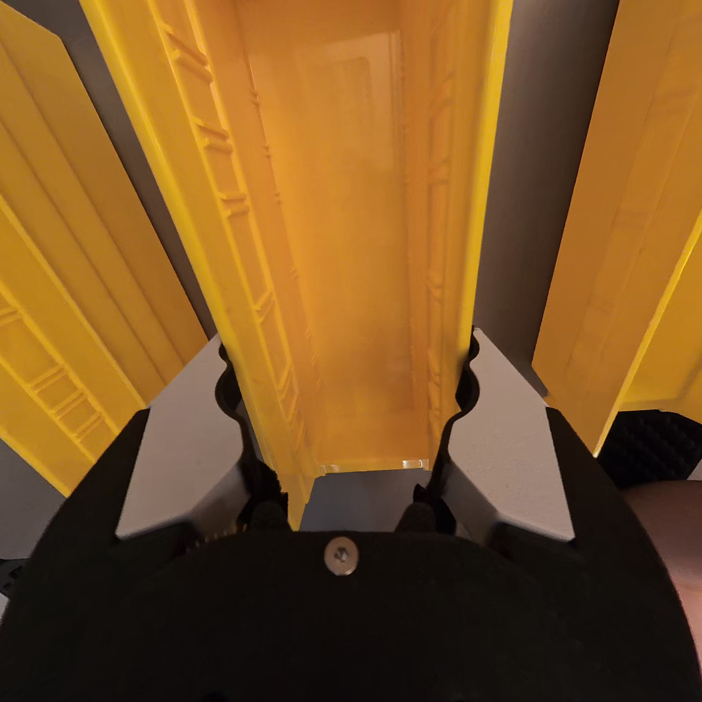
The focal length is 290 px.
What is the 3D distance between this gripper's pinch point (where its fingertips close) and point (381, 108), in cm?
11.4

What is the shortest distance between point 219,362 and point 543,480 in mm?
101

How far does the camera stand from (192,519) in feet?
0.197

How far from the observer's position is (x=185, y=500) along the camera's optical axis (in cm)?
6.2

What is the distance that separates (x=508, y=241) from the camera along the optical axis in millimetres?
217

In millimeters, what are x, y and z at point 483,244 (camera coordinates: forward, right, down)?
(218, 98, -79)

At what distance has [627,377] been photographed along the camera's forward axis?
0.507 ft

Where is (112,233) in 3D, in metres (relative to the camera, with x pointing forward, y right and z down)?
(0.172, -0.139, -0.069)

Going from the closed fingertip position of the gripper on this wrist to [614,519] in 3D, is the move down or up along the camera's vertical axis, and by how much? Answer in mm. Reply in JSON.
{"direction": "down", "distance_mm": 48}

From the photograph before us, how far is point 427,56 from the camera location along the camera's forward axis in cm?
11.2

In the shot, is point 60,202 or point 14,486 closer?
point 60,202

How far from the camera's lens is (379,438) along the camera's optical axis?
23.4cm

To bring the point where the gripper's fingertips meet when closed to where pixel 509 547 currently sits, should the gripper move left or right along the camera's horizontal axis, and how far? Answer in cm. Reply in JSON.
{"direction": "right", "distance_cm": 3.0}

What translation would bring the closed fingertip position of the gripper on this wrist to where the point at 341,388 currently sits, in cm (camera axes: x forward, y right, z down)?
(9.1, -0.7, 4.6)

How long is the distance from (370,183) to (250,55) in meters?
0.082

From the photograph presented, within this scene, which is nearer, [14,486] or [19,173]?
[19,173]

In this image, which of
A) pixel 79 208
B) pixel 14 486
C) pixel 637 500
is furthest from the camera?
pixel 14 486

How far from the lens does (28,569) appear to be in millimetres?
52

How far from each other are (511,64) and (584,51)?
1.55 inches

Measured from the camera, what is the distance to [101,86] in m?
0.177

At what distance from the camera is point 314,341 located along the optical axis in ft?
0.740

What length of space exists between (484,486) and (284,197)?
0.181 meters

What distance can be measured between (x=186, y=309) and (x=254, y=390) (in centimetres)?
14.4

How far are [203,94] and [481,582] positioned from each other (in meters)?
0.163

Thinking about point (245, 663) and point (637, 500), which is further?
point (637, 500)

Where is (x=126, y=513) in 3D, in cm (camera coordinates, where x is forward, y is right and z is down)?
(6.0, -4.6, 3.3)

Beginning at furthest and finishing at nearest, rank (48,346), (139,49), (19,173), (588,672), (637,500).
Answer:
(637,500), (48,346), (19,173), (139,49), (588,672)
